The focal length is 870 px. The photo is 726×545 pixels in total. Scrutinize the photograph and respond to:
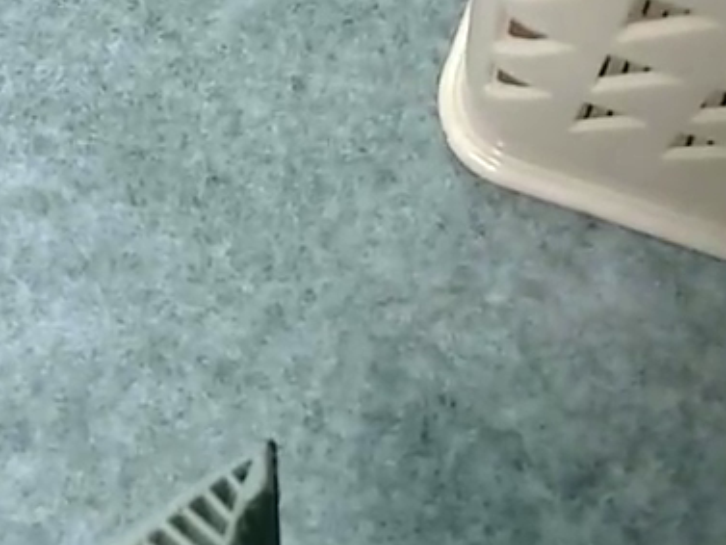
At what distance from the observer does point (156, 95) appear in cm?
17.1

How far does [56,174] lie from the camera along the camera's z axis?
0.556 feet

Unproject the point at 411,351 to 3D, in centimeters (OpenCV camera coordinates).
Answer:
(0.9, 1.4, 15.7)

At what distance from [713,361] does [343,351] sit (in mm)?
66

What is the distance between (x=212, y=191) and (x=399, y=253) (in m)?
0.037

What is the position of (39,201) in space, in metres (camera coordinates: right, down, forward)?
(-0.062, -0.013, 0.169)

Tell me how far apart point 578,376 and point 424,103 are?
0.058 meters

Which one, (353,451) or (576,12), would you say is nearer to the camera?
(576,12)

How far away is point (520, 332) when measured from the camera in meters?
0.156

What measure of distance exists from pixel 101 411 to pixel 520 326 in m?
0.078

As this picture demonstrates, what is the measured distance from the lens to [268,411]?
157 mm

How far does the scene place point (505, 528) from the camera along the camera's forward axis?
150 mm

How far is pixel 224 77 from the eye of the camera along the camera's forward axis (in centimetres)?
17.0

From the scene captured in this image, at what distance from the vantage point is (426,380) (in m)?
0.155

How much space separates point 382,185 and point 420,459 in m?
0.051

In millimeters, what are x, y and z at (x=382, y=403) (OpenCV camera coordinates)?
(3, 24, 155)

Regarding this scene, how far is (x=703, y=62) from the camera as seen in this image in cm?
11.3

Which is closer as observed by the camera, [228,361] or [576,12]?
[576,12]

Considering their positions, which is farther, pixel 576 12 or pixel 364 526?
pixel 364 526

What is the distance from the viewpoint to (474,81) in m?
0.143
